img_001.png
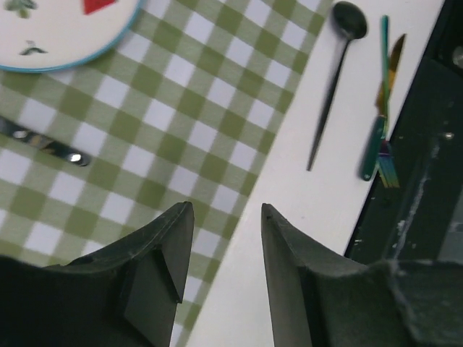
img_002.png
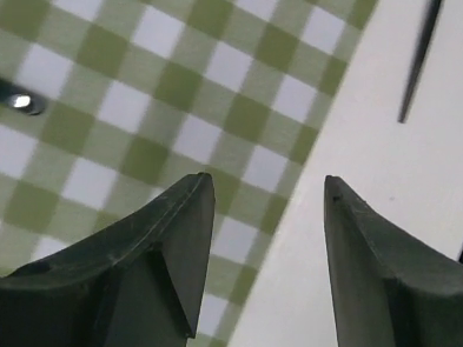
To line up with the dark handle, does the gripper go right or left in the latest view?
Right.
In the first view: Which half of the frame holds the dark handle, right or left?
Right.
